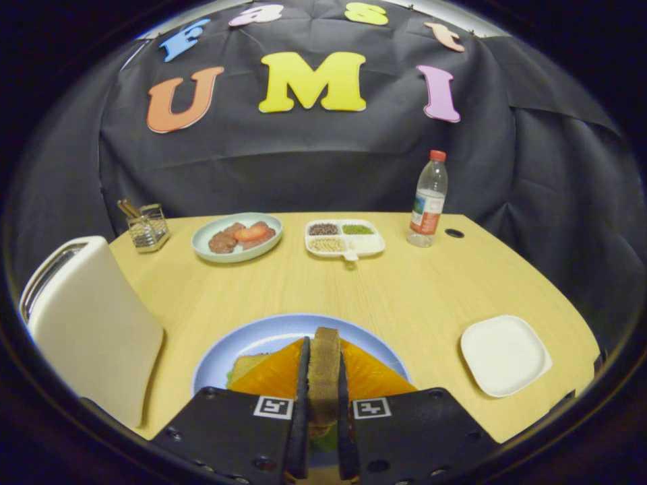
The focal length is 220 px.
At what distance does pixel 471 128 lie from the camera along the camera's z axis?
59.2cm

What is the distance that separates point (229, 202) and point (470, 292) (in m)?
0.75

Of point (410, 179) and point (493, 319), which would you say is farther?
point (410, 179)

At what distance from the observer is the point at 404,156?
0.67m

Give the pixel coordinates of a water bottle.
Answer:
(428, 200)

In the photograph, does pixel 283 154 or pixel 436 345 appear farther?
pixel 283 154

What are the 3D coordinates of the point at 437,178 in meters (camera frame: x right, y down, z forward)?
(0.222, -0.147, 0.368)

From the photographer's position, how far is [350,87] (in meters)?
0.54

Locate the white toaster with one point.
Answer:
(92,323)

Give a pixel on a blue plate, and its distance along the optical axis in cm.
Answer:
[271, 330], 21.6 cm

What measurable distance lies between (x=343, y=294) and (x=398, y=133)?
65.3 centimetres

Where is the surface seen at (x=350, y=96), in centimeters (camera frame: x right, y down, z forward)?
(8.3, -56.4, 56.2)

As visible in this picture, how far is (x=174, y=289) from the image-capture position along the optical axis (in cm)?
29.0

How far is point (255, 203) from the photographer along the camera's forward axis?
0.71 metres

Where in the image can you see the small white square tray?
(504, 354)

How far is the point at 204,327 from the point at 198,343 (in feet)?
0.10

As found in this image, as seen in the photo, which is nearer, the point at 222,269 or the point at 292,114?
the point at 222,269

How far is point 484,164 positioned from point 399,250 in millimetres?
682

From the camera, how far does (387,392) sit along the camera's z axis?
72 millimetres

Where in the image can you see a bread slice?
[245, 367]

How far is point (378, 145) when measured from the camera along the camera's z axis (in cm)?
64.8

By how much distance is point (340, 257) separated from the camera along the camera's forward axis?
1.341ft
